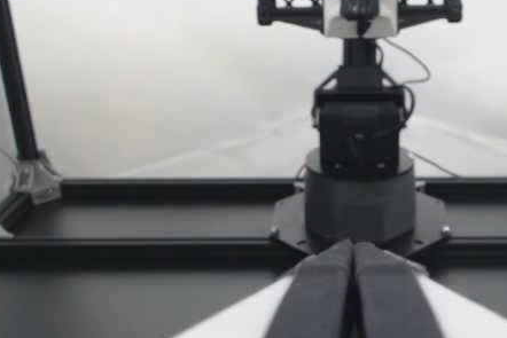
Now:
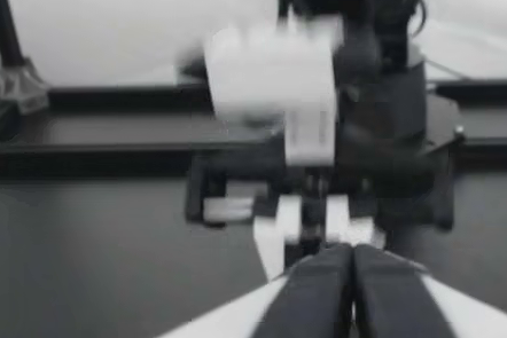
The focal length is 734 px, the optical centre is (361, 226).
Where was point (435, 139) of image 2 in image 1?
[423, 238]
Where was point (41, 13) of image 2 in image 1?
[57, 110]
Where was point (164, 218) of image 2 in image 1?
[169, 312]
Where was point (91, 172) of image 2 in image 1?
[100, 264]
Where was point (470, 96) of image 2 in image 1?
[457, 196]
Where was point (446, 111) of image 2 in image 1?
[434, 210]
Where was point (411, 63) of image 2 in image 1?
[402, 168]
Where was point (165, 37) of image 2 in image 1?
[172, 133]
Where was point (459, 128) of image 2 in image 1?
[445, 228]
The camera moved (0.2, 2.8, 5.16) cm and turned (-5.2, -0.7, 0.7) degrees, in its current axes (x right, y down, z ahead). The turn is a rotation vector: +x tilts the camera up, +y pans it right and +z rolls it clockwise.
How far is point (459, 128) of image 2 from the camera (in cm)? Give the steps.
Match in image 1: (445, 228)
Lens distortion: small
With the camera's turn undone = (445, 228) rotated by (5.2, 0.7, -0.7) degrees = (454, 160)
Parallax in y = 160 - 128 = 32 px
Pixels from centre = 160 - 226 = -66 px
Depth = (focal length × move down - pixels from centre × move ahead) / parallax = (734 × 2.8 - (-66) × 5.16) / 32 = (2055.2 - (-340.56)) / 32 = 2395.76 / 32 = 74.9 cm
